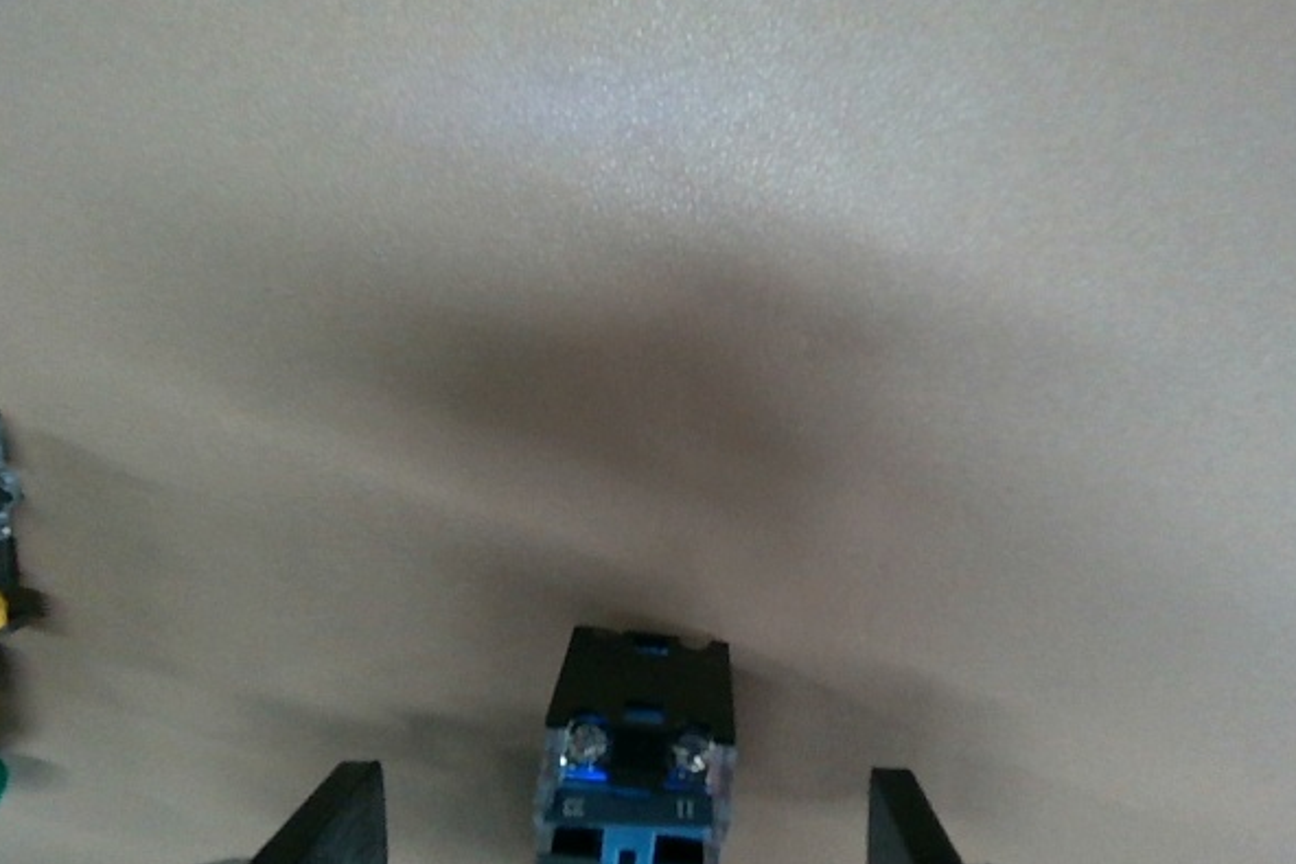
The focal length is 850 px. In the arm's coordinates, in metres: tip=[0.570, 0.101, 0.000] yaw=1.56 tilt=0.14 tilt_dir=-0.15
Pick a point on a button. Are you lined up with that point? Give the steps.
Button: at (629, 832)
Spot straight below the gripper: (634, 790)
Offset right in the picture: about 0.001 m
Offset up in the picture: about 0.014 m, after correcting for the viewing angle (in raw pixels, the point is below the landing spot)
Picture right, in the arm's axes = (cos(yaw), sin(yaw)) = (cos(1.56), sin(1.56)) = (0.011, 1.000)
Picture up, in the arm's axes = (-sin(yaw), cos(yaw)) = (-1.000, 0.011)
Move = offset right * picture right + offset up * picture up = 0.001 * (0.011, 1.000) + 0.014 * (-1.000, 0.011) = (-0.014, 0.001) m
New position = tip + move = (0.570, 0.101) + (-0.014, 0.001) = (0.556, 0.102) m
Distance to move = sqrt((-0.014)^2 + 0.001^2) = 0.014 m
Lined up (within 0.02 m)? 0.014 < 0.02, so yes
